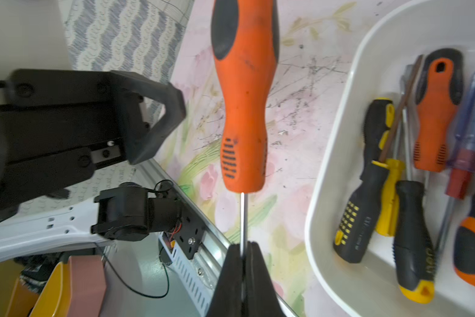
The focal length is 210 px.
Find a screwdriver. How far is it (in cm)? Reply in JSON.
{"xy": [363, 206], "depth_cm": 19.3}
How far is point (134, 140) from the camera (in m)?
0.154
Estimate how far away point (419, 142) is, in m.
0.188
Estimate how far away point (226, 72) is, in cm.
7.4
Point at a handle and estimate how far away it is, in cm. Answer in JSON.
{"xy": [245, 20], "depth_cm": 6.7}
